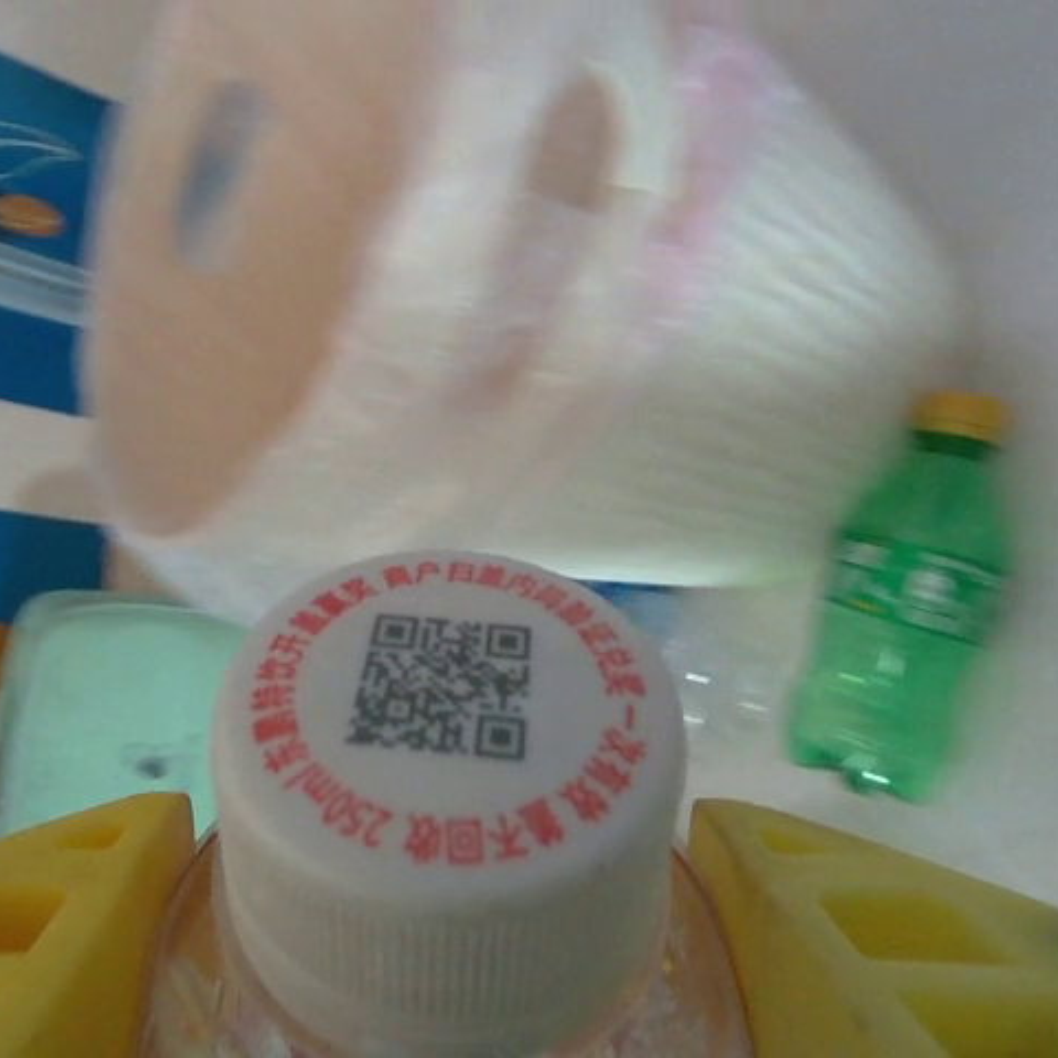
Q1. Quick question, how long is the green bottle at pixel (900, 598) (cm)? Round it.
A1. 16

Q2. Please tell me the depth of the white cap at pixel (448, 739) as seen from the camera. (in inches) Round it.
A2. 3

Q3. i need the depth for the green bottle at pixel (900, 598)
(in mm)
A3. 322

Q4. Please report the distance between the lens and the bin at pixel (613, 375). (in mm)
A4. 223

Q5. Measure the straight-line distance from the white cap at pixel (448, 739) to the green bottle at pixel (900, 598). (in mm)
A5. 309

